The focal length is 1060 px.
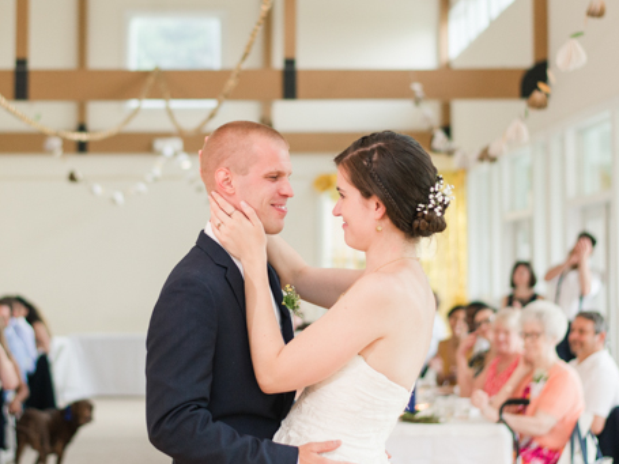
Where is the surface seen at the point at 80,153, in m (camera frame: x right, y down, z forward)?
(-3.02, -1.04, 13.99)

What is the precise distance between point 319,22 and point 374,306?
12390 mm

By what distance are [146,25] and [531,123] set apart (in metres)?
6.31

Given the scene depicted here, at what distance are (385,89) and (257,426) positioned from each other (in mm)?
7364

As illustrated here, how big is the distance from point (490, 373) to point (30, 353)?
12.4ft

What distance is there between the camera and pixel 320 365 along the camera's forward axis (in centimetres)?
179

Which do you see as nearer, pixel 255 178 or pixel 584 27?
pixel 255 178

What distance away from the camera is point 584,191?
27.7ft

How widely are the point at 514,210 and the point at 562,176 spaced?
6.35ft

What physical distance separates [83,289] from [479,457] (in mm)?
10358

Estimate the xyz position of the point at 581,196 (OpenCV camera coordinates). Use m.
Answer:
(2.16, -0.28, 8.42)

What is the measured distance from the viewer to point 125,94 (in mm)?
8957

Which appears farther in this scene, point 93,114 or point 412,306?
point 93,114

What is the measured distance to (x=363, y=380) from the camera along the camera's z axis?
6.23ft

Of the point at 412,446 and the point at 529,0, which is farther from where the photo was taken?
the point at 529,0

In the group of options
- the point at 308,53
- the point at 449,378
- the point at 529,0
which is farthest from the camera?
the point at 308,53

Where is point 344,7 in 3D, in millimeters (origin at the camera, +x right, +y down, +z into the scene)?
(465, -2953, 13893)

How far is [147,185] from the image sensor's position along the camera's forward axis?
14.0 metres

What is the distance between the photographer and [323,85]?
29.5 feet

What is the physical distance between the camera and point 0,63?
1410 cm

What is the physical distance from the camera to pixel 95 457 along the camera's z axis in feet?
26.1

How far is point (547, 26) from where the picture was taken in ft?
29.7

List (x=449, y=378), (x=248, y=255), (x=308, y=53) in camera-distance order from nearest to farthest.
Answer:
(x=248, y=255), (x=449, y=378), (x=308, y=53)
